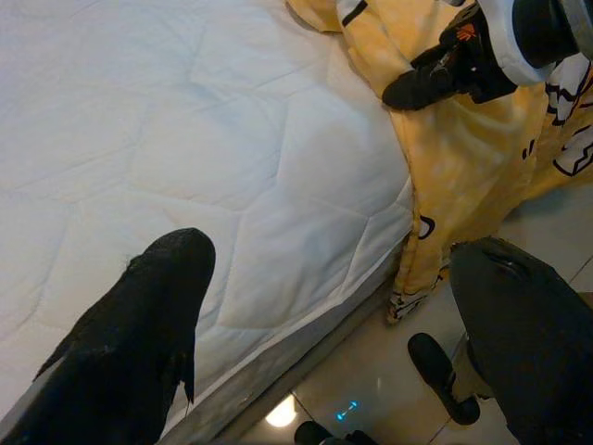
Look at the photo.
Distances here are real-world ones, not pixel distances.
[INFO] spatial distance the spot at column 83, row 252 to the spot at column 279, row 429: 636 mm
[INFO] distance from camera to the spot at column 145, row 52: 337 mm
[INFO] the spot at column 279, row 429 to the spot at column 83, row 252 depth separation: 493 mm
[INFO] the spot at column 296, row 247 z distance from camera: 293 mm
[INFO] lens-to-spot at column 212, row 218 distance: 279 mm
[INFO] measured depth of the spot at column 486, row 53: 224 mm
